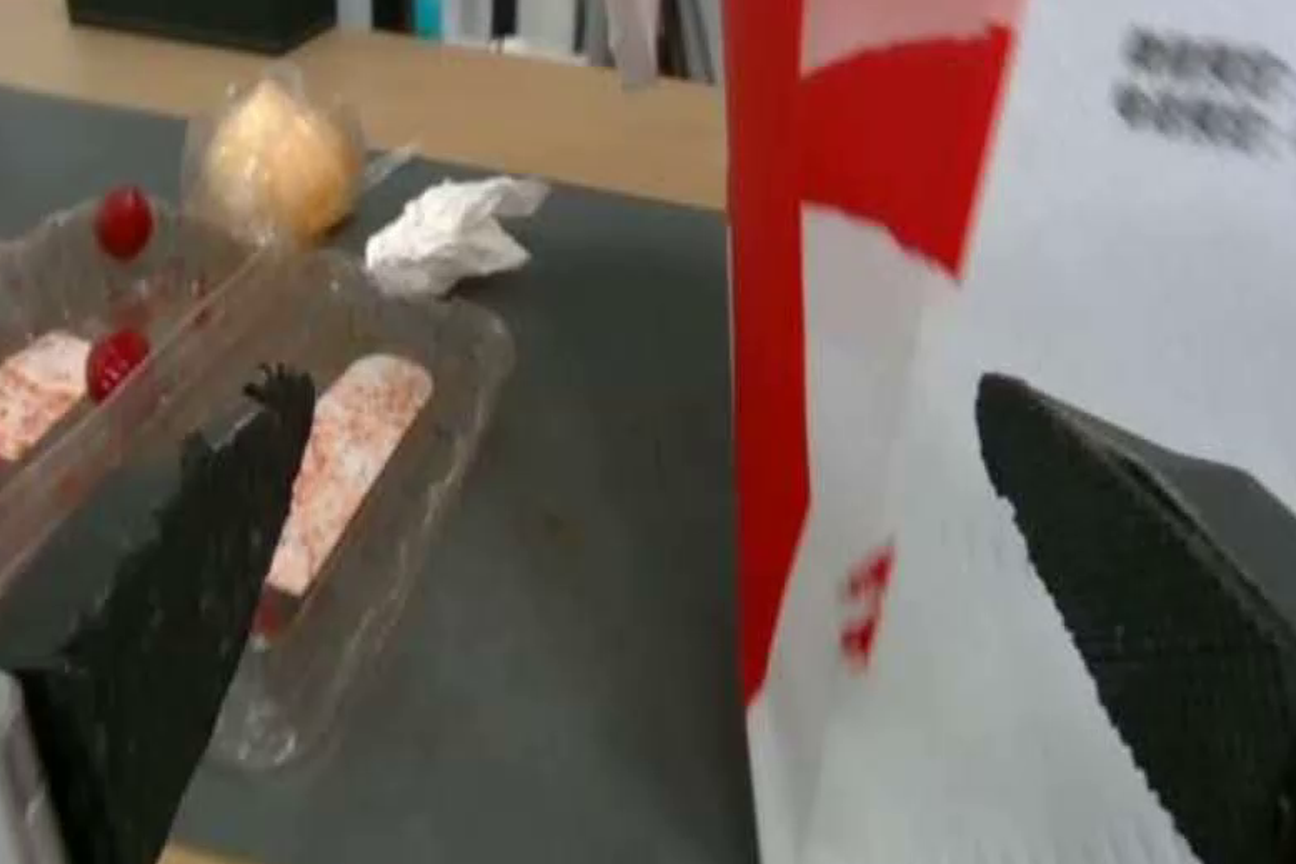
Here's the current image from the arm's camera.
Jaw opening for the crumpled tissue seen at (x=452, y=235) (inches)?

Something like 2.1 inches.

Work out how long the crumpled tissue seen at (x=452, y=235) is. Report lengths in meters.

It comes to about 0.099 meters.

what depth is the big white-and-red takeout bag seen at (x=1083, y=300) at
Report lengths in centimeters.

Close to 14.4 centimeters.

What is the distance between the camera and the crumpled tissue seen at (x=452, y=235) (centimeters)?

The camera is 40.5 centimeters from the crumpled tissue seen at (x=452, y=235).

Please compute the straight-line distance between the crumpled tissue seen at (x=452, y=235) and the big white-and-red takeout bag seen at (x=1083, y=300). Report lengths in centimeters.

Somewhere around 30.8 centimeters.

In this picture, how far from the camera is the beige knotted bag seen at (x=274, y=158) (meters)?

That's 0.422 meters.

